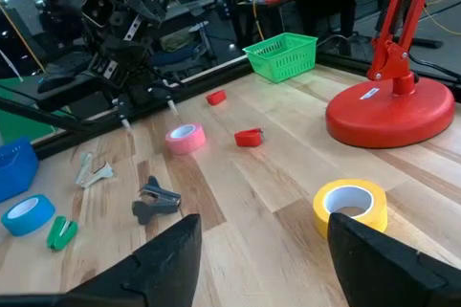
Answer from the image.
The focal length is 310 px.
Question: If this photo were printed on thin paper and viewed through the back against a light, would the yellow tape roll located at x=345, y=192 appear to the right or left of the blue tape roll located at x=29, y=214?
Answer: left

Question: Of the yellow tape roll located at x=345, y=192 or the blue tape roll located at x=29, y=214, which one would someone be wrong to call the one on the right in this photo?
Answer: the blue tape roll

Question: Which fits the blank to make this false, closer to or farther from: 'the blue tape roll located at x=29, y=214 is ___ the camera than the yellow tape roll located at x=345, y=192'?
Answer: closer to

